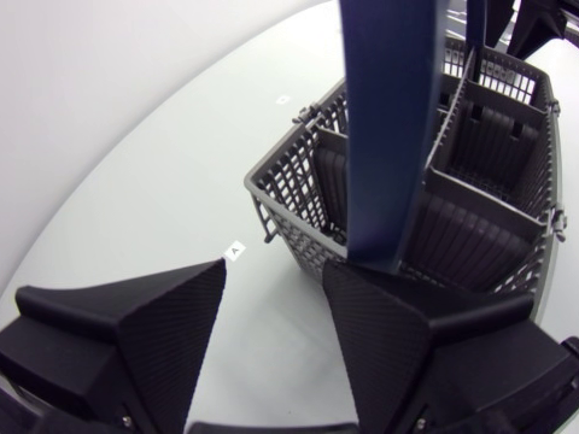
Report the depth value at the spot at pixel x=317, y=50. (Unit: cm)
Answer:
about 43.8 cm
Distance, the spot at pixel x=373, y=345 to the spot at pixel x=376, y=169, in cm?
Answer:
about 4.5 cm
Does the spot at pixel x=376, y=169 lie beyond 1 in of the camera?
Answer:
yes
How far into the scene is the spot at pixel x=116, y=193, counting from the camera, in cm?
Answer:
about 35.1 cm
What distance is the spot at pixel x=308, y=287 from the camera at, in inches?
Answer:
about 8.6 in
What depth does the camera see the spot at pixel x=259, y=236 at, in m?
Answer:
about 0.255 m
